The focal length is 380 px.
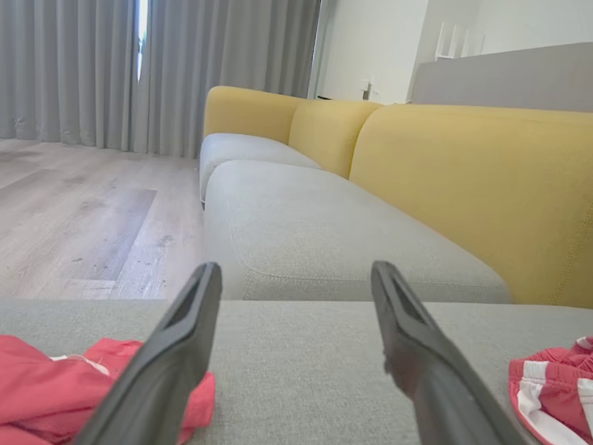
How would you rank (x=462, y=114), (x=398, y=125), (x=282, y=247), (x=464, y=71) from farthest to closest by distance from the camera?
(x=464, y=71) > (x=398, y=125) > (x=462, y=114) > (x=282, y=247)

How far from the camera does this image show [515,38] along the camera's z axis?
1633 millimetres

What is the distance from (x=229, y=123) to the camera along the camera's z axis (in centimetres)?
275.1

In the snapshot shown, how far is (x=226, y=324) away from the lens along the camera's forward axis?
37.0cm

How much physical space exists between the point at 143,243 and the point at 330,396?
4.412ft

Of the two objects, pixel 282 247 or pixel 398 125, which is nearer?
pixel 282 247

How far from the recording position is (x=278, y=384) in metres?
0.286

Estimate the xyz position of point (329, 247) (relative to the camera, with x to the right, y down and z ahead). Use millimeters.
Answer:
(60, 46, 695)

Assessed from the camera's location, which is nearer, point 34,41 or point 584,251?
point 584,251

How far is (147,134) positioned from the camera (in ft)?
11.278

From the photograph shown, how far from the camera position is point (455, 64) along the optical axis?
1.599 meters

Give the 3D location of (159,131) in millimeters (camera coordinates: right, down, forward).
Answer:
(-1219, -810, 3460)

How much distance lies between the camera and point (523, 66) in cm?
125.3

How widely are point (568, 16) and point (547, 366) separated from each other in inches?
63.55

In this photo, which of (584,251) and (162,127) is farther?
(162,127)

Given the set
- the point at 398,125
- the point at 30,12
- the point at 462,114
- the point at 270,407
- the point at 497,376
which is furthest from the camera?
the point at 30,12

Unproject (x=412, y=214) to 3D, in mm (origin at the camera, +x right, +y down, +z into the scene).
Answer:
(360, -23, 1186)

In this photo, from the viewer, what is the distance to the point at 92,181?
2260mm

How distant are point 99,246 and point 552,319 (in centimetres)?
137.8

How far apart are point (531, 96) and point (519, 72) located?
0.111 metres

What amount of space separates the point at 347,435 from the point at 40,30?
12.546 feet

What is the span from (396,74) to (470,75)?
591mm

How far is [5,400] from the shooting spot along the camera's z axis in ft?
0.585
